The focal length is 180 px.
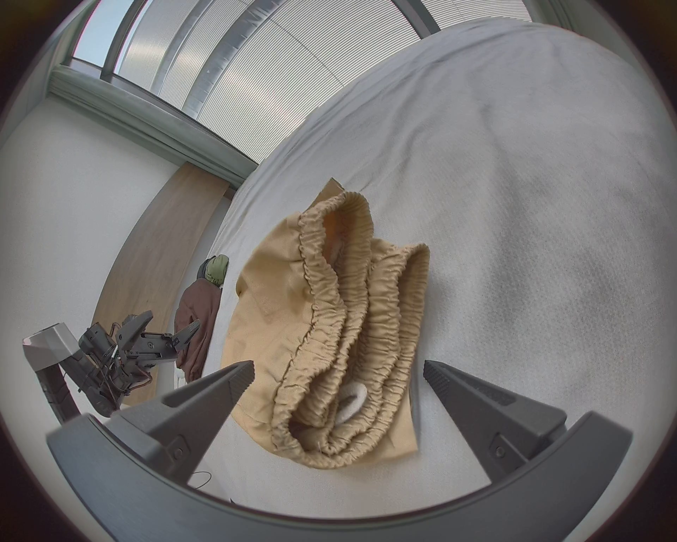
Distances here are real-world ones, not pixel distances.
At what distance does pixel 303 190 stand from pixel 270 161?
2.207 ft

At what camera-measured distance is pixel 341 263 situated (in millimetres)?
121

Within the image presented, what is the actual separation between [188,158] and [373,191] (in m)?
1.491

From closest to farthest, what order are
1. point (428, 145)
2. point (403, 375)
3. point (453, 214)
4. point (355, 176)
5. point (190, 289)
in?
point (403, 375)
point (453, 214)
point (428, 145)
point (355, 176)
point (190, 289)

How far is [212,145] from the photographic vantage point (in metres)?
0.911

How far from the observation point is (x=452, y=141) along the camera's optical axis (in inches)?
5.32

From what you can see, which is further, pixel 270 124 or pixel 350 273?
pixel 270 124

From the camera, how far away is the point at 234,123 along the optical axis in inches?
35.44

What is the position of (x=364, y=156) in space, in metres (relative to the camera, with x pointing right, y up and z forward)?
(0.036, 0.158, 0.226)

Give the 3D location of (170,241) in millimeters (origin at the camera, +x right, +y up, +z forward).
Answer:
(-949, 171, 806)

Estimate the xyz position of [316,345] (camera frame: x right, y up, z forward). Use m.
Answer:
(-0.012, -0.042, 0.099)

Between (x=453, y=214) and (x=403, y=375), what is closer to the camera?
(x=403, y=375)

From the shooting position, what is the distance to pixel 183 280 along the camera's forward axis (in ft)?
2.697

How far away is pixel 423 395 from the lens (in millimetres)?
88

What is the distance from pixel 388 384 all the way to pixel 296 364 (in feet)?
0.179

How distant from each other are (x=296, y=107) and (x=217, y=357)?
1300 millimetres

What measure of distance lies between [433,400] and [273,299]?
151 millimetres

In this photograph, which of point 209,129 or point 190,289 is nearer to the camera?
point 190,289

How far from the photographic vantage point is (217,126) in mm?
894

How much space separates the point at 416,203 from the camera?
142mm

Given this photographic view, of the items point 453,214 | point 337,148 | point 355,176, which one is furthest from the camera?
point 337,148

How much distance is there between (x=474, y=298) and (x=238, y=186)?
155.4cm

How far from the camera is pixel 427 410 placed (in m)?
0.083
